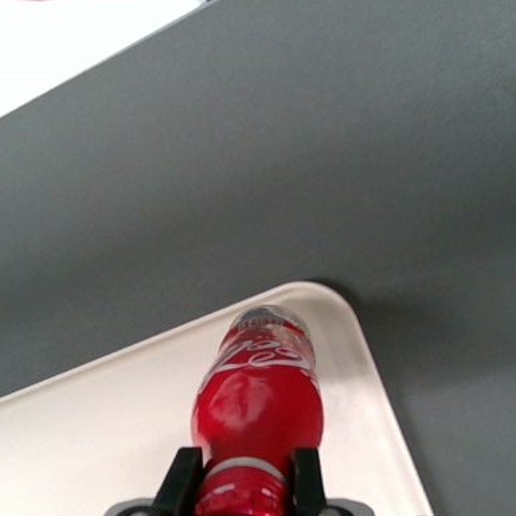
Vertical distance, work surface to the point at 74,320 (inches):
0.0
